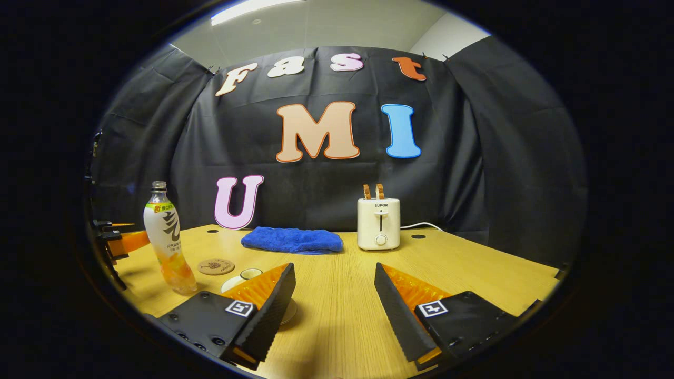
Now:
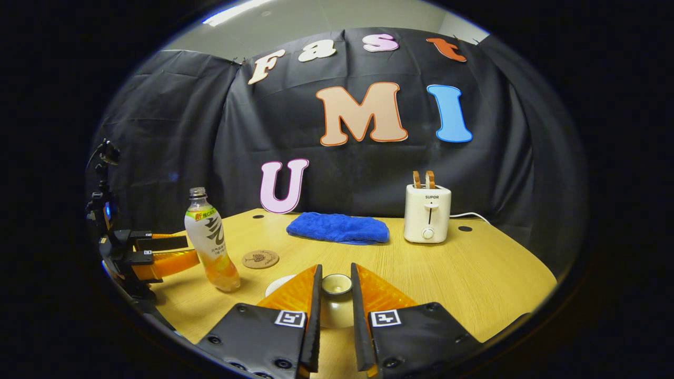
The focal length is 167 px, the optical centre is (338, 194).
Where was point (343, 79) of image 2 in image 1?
[304, 97]
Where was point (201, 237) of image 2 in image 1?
[158, 230]
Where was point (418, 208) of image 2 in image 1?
[369, 216]
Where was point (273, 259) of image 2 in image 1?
[228, 266]
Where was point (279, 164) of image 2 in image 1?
[234, 180]
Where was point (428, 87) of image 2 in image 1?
[383, 107]
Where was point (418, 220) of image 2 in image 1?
[370, 227]
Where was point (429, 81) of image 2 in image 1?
[384, 101]
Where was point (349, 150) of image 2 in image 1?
[303, 167]
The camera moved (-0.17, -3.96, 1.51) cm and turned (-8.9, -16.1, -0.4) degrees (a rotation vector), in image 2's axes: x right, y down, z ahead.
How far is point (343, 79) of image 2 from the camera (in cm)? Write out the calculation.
In image 1: (304, 97)
Lens distortion: too large to triangulate
Depth ~ 64.9 cm
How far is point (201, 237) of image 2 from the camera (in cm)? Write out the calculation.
In image 1: (158, 230)
Lens distortion: too large to triangulate
Depth ~ 16.7 cm
